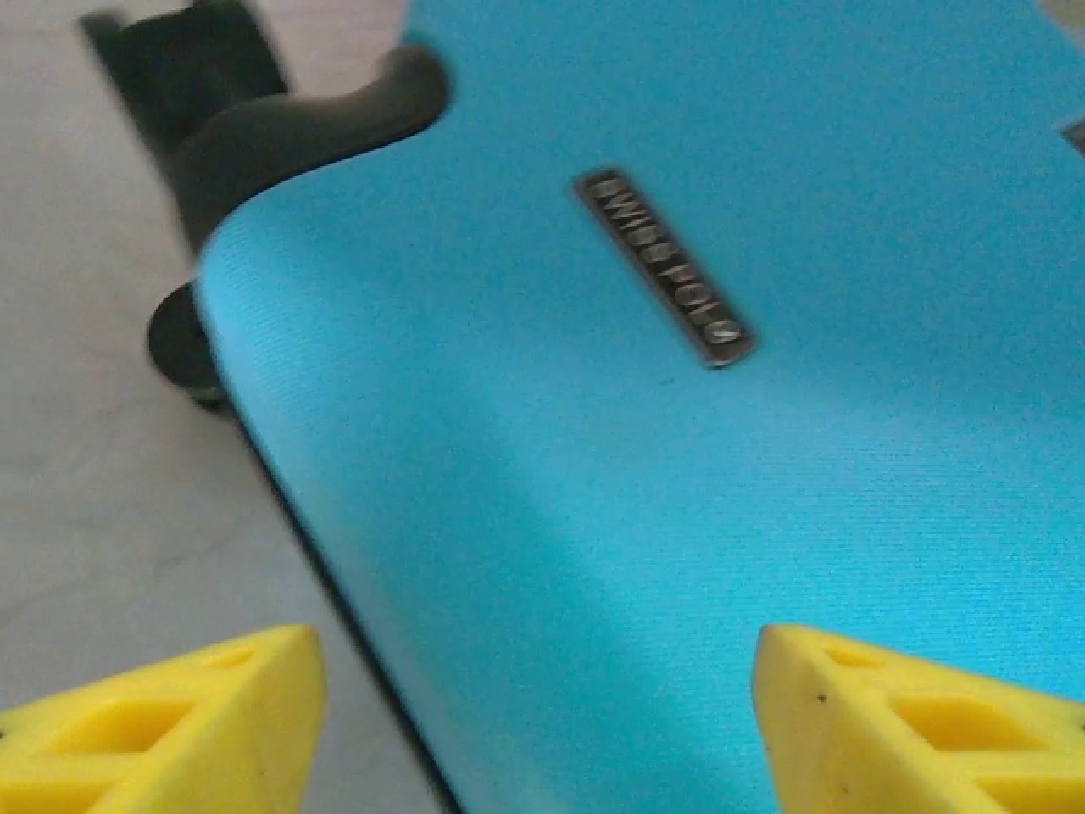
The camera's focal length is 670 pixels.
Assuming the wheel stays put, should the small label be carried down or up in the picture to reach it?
Up
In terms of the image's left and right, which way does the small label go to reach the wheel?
Left
